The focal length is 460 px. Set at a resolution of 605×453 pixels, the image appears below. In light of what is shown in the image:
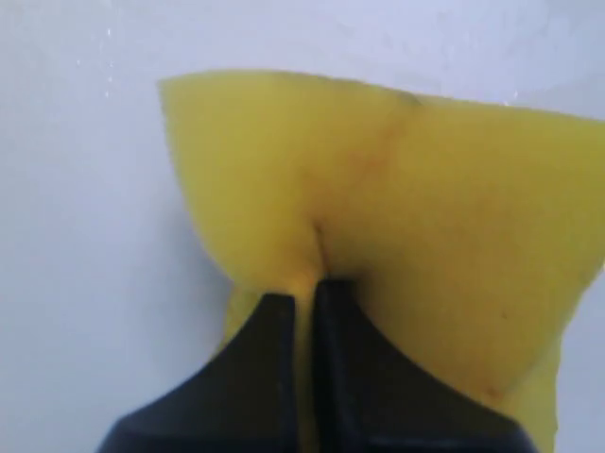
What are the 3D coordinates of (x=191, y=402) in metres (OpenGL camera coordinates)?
(-0.015, -0.027, -0.065)

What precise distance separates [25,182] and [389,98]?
0.122 meters

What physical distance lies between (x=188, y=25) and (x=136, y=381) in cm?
11.9

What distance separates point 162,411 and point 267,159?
0.263 feet

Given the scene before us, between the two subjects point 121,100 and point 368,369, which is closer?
point 368,369

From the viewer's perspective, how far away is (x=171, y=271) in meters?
0.156

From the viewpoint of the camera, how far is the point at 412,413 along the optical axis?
0.062 metres

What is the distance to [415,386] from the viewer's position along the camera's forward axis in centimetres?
7.1

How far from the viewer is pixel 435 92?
0.149m

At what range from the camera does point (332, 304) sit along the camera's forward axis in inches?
4.19

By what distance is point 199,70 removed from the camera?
0.151 m

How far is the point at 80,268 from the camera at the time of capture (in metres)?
0.157

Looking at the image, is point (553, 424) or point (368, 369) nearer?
point (368, 369)

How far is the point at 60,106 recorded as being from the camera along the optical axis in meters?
0.155

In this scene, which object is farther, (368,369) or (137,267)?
(137,267)

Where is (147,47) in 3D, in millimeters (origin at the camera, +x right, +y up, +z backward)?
(-49, 51, -151)

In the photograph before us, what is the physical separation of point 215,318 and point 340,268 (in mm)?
51

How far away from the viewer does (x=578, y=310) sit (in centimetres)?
15.2

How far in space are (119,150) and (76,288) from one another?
4.9 cm

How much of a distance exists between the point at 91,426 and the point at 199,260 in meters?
0.068

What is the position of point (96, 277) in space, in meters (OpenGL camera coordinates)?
(-0.068, -0.024, -0.157)
